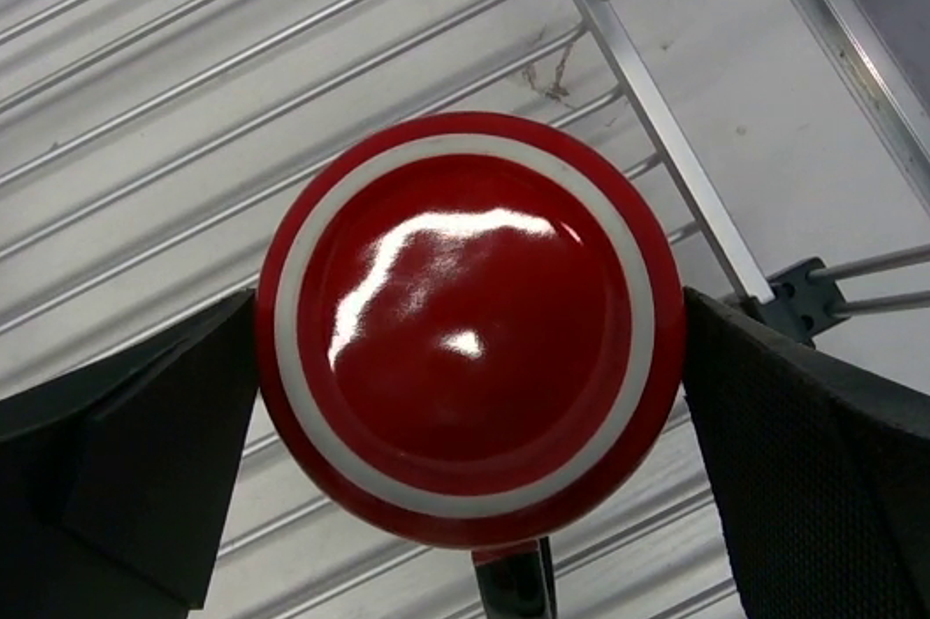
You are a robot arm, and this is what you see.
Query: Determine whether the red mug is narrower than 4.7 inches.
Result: yep
